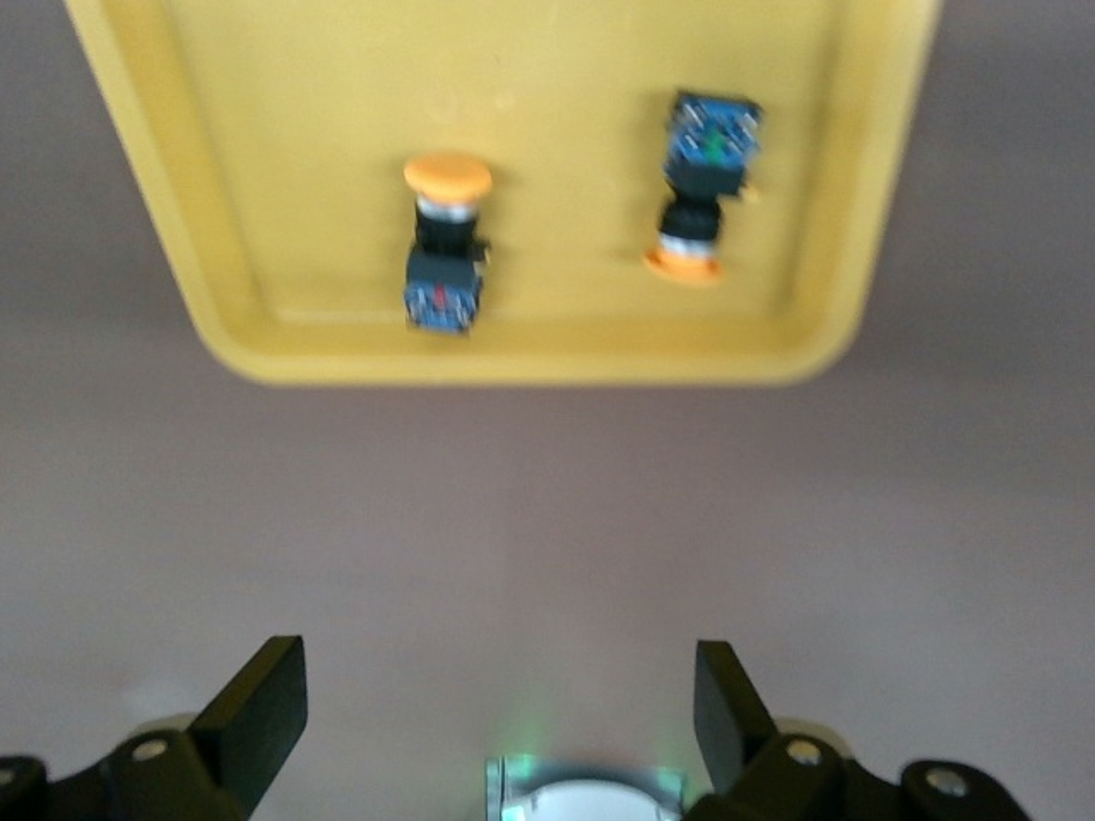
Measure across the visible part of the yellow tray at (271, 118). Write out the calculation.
Physical size ≈ 33.6 cm
Edge pixels: (144, 191), (890, 191)
Size in pixels = 890 - 144 = 746 px
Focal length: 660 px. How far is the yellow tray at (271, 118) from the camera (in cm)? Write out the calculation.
Distance from the camera = focal length * physical size / size in pixels = 660 * 33.6 / 746 = 29.7 cm
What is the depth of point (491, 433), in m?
0.408
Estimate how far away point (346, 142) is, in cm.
31.1
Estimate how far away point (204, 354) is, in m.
0.387
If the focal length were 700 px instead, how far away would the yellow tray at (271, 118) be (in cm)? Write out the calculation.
Distance from the camera = focal length * physical size / size in pixels = 700 * 33.6 / 746 = 31.5 cm
